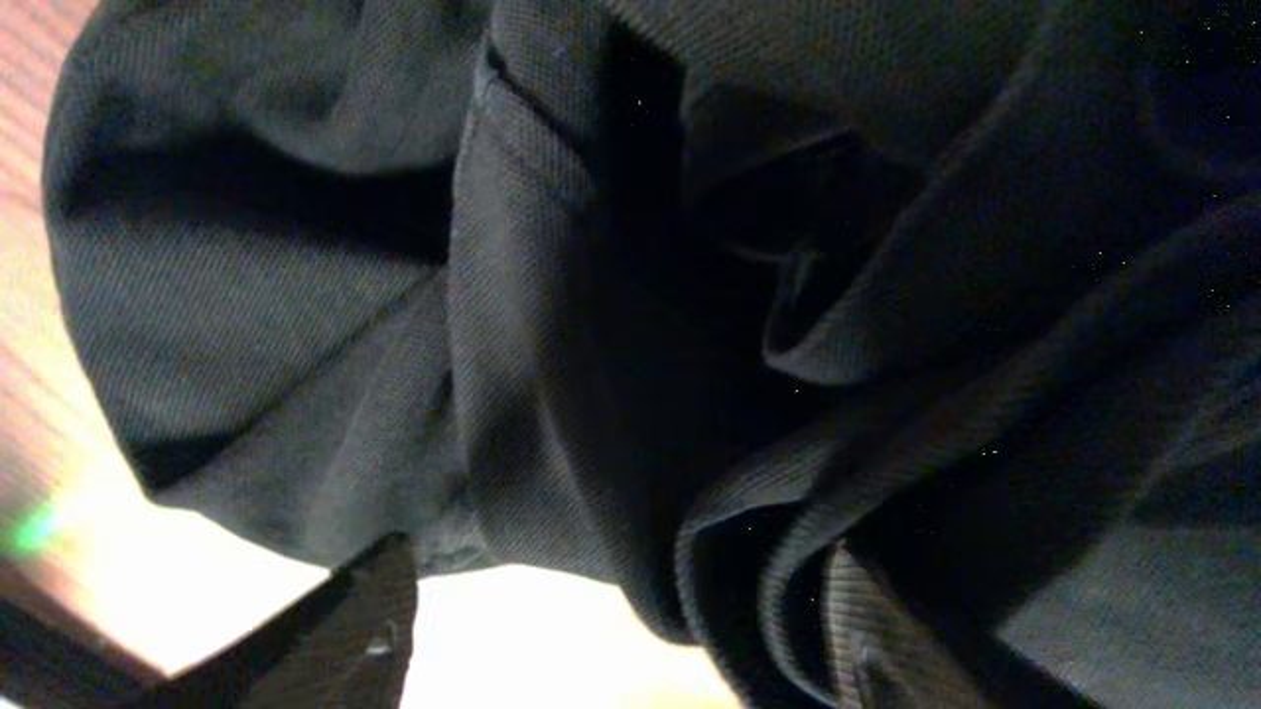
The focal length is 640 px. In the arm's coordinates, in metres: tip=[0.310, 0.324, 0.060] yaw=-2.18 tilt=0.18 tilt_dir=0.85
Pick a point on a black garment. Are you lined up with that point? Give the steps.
Black garment: pixel (720, 304)
Going straight down, the gripper lands at: (627, 572)
Gap right in the picture ≈ 0.011 m
Gap up in the picture ≈ 0.035 m
Picture right, in the arm's axes = (cos(yaw), sin(yaw)) = (cos(-2.18), sin(-2.18)) = (-0.572, -0.820)
Picture up, in the arm's axes = (-sin(yaw), cos(yaw)) = (0.820, -0.572)
Move = gap right · picture right + gap up · picture up = 0.011 · (-0.572, -0.820) + 0.035 · (0.820, -0.572) = (0.022, -0.029) m
Goal = tip + move = (0.310, 0.324) + (0.022, -0.029) = (0.332, 0.295) m
Distance to move = √(0.022² + (-0.029)²) = 0.036 m
Lined up (within 0.02 m)? 0.036 ≥ 0.02, so no
